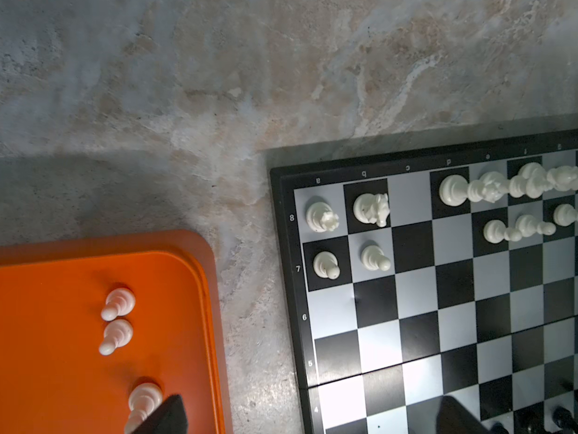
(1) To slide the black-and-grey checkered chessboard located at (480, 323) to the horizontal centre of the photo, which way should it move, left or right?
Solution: left
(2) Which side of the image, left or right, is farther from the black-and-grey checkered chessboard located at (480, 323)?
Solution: left
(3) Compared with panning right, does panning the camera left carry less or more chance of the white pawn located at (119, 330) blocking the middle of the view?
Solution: more
